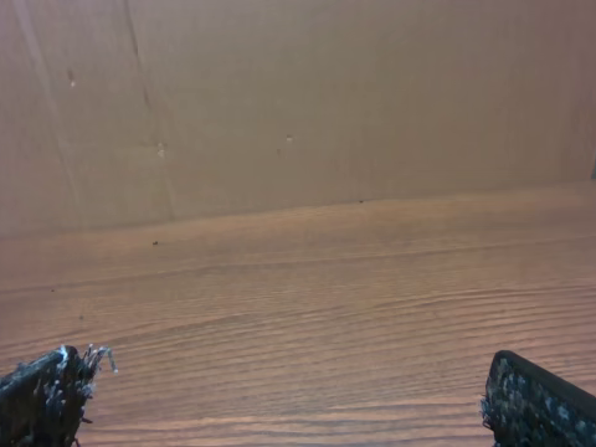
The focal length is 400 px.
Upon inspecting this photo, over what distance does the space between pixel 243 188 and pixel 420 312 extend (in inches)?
13.47

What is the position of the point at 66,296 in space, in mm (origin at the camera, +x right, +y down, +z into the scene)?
(-272, 86, 468)

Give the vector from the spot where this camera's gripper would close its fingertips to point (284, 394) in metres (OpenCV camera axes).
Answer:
(-0.009, 0.099, 0.219)

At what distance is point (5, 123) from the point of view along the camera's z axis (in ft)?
1.88

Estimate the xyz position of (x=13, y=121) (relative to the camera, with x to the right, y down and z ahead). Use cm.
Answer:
(-41.1, -14.8, 57.1)

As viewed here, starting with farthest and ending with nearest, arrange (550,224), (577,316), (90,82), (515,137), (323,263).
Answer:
(515,137) > (90,82) > (550,224) > (323,263) > (577,316)

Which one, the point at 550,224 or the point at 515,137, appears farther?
the point at 515,137

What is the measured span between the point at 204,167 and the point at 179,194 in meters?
0.06

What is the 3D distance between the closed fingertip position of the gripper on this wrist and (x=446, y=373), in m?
0.27

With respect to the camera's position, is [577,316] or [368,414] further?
[577,316]

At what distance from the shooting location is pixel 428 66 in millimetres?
559

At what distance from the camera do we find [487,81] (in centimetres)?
57.1

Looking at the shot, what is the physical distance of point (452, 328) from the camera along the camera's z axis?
363mm

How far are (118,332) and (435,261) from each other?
350 mm

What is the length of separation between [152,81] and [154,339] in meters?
0.36

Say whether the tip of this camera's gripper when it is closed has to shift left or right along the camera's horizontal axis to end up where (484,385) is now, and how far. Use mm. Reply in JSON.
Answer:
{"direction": "right", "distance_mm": 143}

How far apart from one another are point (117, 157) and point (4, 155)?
16.8cm

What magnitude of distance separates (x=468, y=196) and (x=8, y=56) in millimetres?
686

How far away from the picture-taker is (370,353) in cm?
34.5

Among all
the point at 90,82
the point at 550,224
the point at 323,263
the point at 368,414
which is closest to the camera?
the point at 368,414

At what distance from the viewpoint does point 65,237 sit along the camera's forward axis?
0.62 m

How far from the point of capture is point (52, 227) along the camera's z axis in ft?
2.10

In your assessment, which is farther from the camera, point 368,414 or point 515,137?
point 515,137

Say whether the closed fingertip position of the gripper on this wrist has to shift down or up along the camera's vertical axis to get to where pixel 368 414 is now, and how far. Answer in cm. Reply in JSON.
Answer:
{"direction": "down", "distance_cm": 10.4}

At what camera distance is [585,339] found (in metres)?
0.34

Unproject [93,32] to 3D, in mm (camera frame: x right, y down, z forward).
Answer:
(-272, -254, 528)

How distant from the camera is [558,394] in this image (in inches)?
2.89
